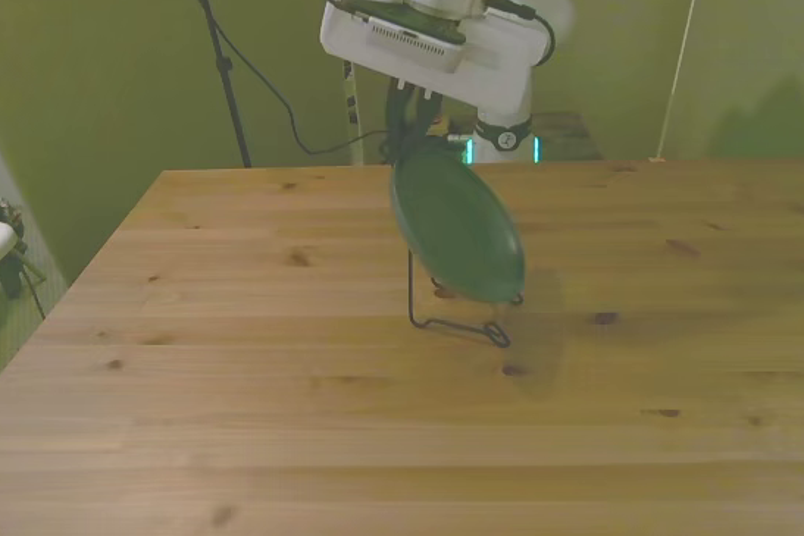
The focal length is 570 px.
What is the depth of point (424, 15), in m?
0.484
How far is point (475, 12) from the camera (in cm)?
48.1
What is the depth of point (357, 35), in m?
0.526
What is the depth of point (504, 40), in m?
0.486
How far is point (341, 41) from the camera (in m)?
0.534
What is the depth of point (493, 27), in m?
0.485
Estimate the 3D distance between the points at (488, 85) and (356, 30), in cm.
13.2
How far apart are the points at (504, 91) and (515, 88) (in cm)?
1.0
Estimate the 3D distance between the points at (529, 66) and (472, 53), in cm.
5.2
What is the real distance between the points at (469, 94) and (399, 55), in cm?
7.4
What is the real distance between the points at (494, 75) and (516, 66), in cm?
2.1
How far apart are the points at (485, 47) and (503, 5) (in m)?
0.038
